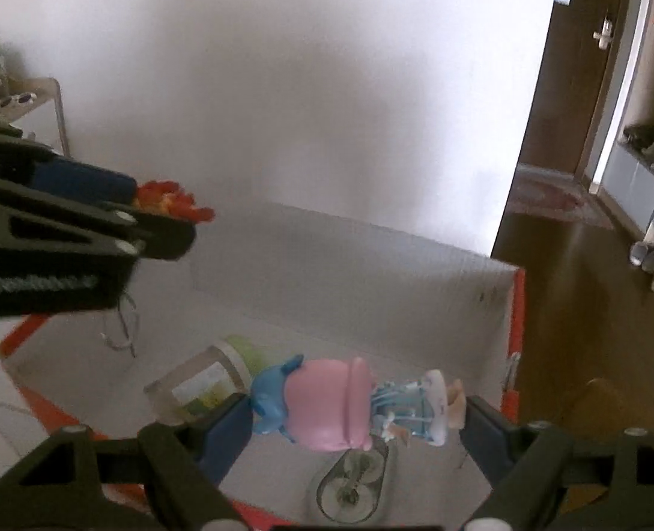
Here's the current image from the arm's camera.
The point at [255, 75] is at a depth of 39 inches.
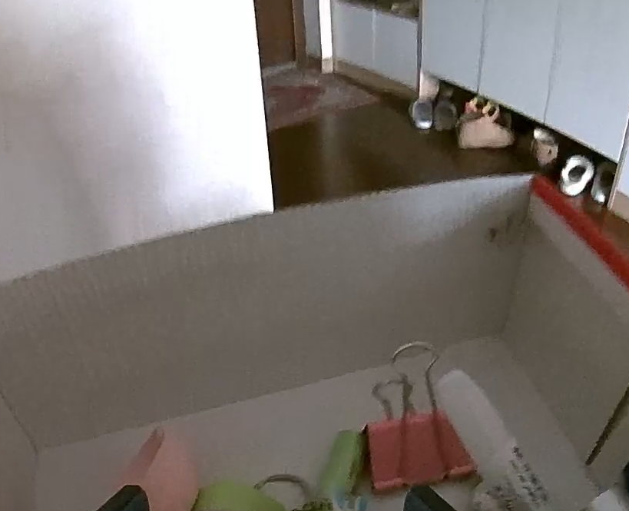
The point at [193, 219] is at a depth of 46 inches.
